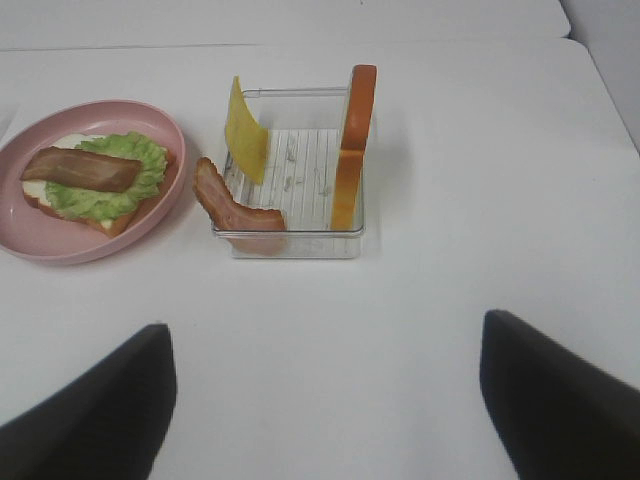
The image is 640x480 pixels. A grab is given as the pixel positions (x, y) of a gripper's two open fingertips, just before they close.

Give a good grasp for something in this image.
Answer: [[285, 263], [287, 196]]

